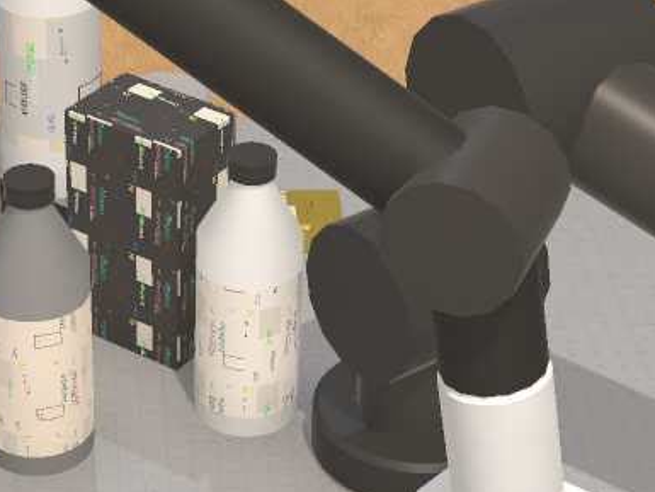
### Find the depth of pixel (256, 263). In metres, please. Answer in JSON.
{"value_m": 1.27}

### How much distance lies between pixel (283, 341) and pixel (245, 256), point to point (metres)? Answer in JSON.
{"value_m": 0.07}

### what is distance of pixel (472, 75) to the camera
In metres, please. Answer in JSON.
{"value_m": 1.09}

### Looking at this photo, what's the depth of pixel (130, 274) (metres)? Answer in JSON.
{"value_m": 1.38}

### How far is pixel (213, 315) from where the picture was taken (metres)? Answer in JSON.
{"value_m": 1.30}

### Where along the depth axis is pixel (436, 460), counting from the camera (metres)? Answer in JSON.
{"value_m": 1.28}

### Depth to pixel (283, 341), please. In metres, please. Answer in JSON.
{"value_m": 1.31}

